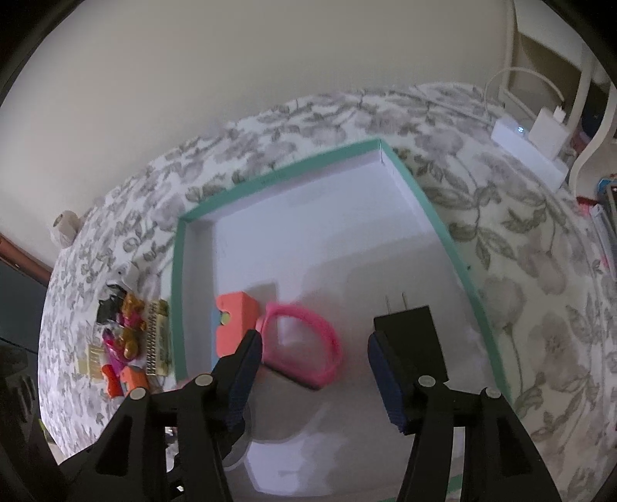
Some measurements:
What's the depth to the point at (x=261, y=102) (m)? About 0.342m
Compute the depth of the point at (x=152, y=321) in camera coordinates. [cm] About 20.5cm
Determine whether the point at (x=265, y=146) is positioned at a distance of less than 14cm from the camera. No
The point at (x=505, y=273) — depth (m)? About 0.154m
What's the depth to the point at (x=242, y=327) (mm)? About 169mm
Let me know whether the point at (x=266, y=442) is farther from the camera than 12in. No
